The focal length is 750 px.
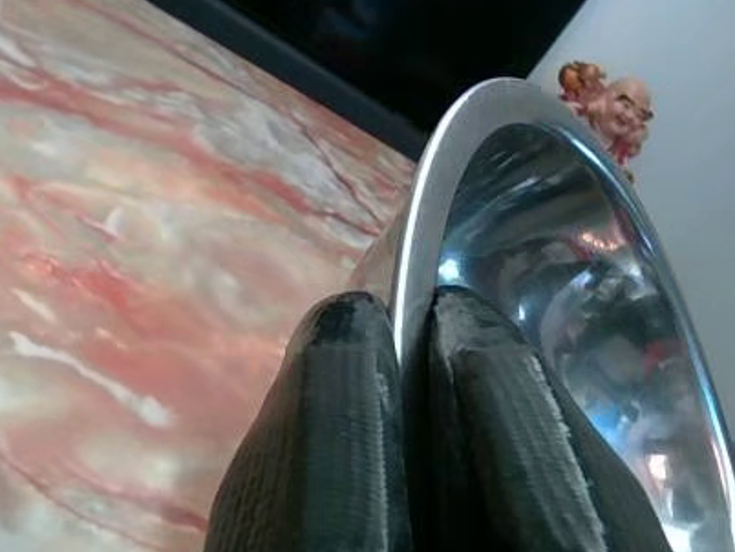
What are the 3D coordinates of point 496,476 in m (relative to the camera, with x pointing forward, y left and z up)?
(0.063, -0.011, -0.017)

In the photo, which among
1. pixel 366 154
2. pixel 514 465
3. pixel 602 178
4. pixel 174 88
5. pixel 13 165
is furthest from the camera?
pixel 366 154

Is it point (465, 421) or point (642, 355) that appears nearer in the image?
point (465, 421)

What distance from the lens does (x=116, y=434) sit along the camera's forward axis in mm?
276

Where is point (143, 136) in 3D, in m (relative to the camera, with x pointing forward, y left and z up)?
(0.518, 0.159, 0.098)

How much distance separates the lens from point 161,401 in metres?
0.31

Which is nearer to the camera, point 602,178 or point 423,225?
point 423,225

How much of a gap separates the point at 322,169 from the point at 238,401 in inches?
16.11

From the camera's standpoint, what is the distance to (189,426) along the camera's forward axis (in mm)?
304

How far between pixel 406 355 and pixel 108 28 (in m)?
0.68

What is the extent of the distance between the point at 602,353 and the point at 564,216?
0.144ft

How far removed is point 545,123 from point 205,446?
203 millimetres

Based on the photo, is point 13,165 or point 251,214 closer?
point 13,165

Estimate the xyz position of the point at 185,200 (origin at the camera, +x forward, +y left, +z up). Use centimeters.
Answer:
(47.3, 11.7, 4.8)

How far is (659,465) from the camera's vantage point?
0.670ft

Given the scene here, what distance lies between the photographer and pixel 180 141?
549 mm

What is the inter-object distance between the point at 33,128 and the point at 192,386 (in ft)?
0.68

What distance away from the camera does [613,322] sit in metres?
0.20

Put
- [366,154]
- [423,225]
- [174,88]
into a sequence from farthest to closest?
1. [366,154]
2. [174,88]
3. [423,225]

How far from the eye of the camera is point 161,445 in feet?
0.94

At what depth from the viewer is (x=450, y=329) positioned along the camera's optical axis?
82 millimetres

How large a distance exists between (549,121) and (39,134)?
0.36 metres

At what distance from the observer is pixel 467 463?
66 millimetres
